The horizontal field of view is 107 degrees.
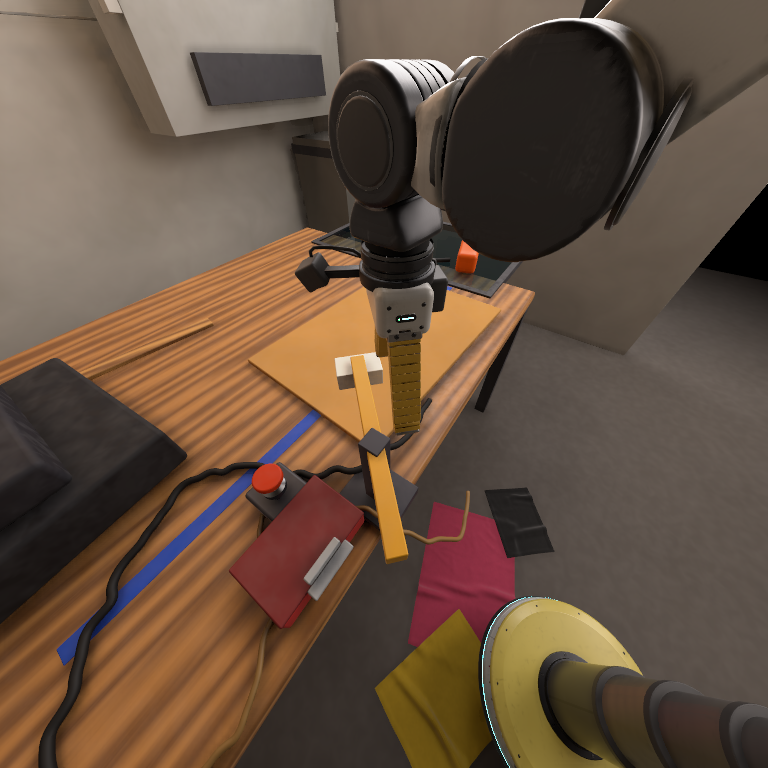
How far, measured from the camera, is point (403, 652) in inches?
40.76

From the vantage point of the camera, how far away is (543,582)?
1.169 m

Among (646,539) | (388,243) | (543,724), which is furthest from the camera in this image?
(646,539)

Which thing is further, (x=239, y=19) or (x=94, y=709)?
(x=239, y=19)

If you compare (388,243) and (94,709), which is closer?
(388,243)

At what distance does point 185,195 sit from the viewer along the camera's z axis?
1.852m

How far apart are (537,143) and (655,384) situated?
2486 millimetres

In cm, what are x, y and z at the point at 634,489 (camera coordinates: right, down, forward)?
(126.3, 53.2, 141.9)

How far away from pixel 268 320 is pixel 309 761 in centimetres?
146.0

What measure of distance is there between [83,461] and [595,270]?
2.549m

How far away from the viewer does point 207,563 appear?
1.841ft

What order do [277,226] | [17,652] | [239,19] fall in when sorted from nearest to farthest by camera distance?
1. [17,652]
2. [239,19]
3. [277,226]

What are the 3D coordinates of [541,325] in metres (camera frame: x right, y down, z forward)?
(1.279, -0.475, 2.285)

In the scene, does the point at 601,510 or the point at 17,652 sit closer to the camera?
the point at 17,652

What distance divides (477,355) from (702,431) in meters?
1.719

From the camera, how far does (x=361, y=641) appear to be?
1.057 meters

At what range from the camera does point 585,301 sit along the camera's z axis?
1.997m

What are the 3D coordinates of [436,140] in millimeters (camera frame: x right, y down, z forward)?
(28, -128, 148)

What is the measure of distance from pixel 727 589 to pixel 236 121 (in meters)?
3.265

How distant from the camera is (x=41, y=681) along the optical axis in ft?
1.493

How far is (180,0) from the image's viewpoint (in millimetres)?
1251

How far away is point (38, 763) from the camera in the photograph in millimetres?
392

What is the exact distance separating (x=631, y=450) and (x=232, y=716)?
1.969 metres
